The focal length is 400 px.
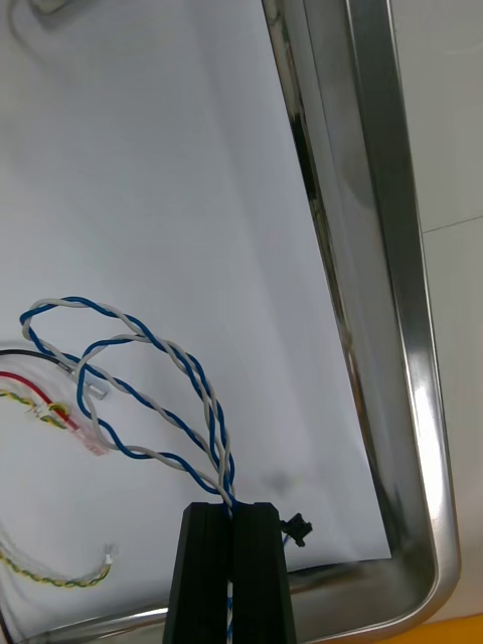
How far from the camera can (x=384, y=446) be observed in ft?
0.555

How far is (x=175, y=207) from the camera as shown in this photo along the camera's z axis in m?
0.140

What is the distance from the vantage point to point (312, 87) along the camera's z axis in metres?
0.121

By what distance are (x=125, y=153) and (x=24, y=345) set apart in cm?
8.3

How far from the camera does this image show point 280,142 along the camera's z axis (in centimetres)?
13.4

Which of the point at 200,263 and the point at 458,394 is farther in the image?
the point at 458,394

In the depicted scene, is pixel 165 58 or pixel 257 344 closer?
pixel 165 58

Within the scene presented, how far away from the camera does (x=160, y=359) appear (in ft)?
0.521

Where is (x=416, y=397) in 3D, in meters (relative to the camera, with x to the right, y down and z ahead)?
(0.062, 0.026, 0.135)

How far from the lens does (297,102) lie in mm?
129

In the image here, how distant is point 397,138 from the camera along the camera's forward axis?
10.8cm

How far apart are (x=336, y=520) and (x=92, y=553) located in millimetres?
120

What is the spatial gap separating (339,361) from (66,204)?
119mm

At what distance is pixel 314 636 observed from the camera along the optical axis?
0.583 ft

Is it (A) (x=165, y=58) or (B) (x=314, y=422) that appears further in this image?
(B) (x=314, y=422)

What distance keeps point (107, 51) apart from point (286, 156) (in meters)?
0.065

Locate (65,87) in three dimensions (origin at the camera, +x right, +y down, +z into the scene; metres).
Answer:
(-0.053, -0.075, 0.126)

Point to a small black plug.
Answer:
(296,525)
